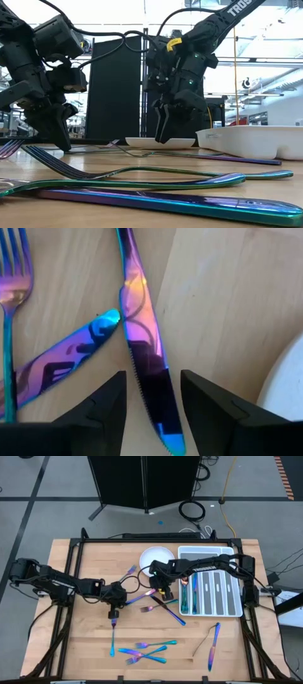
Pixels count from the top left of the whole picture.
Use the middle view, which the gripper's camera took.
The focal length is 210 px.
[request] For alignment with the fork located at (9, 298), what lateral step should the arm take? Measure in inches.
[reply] left: 3.5 in
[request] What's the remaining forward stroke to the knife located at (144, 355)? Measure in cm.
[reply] about 1.5 cm
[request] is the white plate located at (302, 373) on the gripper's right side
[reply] yes
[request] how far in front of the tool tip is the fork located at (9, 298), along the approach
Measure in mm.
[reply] about 34 mm
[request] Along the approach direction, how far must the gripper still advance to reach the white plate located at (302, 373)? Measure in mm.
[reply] about 16 mm
